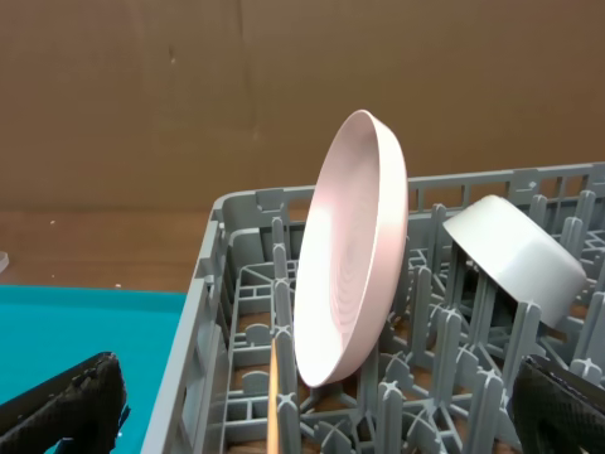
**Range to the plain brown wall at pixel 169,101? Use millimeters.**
about 588 mm

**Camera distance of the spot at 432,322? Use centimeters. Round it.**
about 34 cm

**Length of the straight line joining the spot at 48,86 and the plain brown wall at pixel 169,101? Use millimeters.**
about 179 mm

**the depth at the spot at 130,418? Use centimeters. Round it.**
about 30 cm

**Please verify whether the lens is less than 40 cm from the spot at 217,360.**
yes

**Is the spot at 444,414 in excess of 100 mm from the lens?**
yes

